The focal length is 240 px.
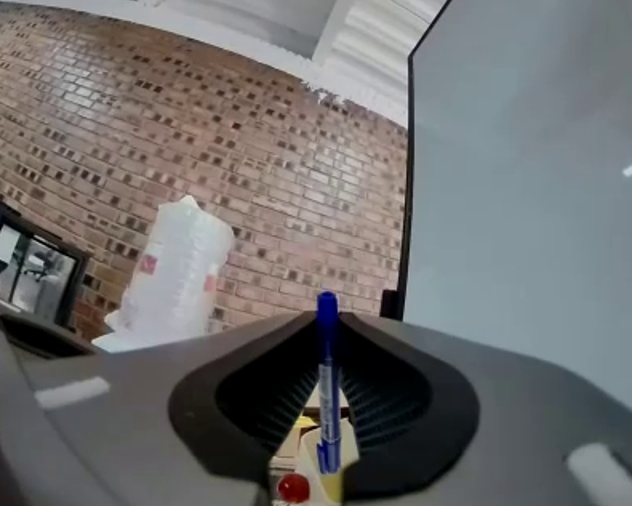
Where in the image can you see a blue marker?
[325, 388]

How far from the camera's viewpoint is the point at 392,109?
1578 mm

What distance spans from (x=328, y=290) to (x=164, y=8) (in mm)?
2359

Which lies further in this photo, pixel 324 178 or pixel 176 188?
pixel 324 178

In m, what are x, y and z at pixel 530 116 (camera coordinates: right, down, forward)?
(0.204, -0.119, 0.153)

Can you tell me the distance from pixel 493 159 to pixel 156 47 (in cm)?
188.5

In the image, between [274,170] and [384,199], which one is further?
[384,199]

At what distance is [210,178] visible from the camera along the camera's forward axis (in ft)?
3.540

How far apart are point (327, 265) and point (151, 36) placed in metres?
1.860

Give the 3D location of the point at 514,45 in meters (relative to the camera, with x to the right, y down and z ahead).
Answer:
(0.230, -0.226, 0.157)

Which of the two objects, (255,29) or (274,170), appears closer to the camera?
(274,170)

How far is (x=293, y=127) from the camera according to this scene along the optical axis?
1.265 m

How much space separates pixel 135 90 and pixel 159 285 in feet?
3.754

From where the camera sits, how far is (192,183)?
41.31 inches

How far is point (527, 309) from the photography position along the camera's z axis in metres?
0.150

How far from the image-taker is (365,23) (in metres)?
1.182

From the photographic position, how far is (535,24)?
0.123 meters

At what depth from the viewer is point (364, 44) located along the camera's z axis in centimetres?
134.7
